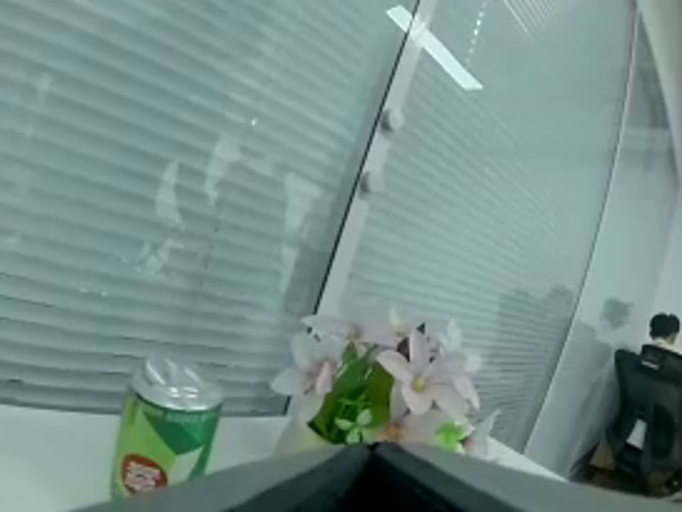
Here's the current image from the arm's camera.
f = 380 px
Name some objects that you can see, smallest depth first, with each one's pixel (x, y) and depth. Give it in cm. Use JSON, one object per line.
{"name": "green soda can", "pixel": [171, 415], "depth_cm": 19.8}
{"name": "pink flower bouquet", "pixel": [350, 383], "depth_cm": 27.0}

